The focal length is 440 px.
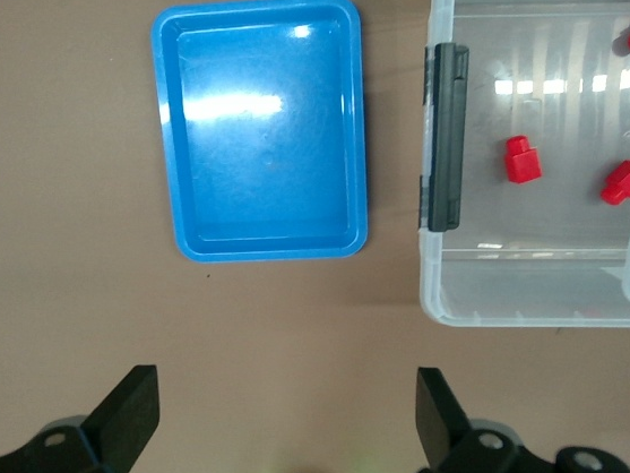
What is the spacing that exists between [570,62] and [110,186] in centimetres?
64.1

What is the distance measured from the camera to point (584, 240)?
606 mm

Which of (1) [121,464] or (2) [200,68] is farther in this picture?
(2) [200,68]

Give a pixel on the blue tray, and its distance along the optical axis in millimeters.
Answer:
(177, 155), 587 millimeters

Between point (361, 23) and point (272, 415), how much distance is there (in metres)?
0.588

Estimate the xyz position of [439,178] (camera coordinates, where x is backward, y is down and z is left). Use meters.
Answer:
(-0.424, -0.057, -0.121)

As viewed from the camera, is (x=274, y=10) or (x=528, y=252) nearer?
(x=274, y=10)

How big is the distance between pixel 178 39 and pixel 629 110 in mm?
597

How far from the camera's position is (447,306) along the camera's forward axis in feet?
1.545

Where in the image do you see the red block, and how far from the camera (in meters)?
[523,160], 0.548 meters

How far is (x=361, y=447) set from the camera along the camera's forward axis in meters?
0.701

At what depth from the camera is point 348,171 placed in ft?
1.927

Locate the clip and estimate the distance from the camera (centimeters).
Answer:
(443, 138), 41.7 centimeters

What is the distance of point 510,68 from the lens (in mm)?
558

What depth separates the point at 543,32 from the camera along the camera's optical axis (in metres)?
0.545

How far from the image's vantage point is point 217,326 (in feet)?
2.176

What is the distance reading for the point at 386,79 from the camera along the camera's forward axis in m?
0.571

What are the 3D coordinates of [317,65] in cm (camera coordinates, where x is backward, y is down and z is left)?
(-57.0, -22.5, -0.3)

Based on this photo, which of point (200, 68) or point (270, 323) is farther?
point (270, 323)

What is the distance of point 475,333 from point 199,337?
413 millimetres
